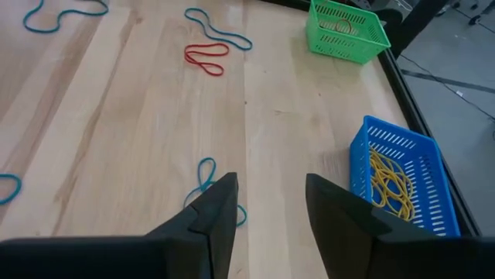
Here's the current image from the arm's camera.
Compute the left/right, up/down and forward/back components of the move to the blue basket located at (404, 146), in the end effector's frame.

Shift 219 mm right, 80 mm down and 245 mm forward.

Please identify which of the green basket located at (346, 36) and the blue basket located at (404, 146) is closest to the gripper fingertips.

Go with the blue basket.

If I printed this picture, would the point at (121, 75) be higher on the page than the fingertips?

Yes.

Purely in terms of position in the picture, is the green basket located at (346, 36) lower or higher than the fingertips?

In the picture, the green basket located at (346, 36) appears higher than the fingertips.

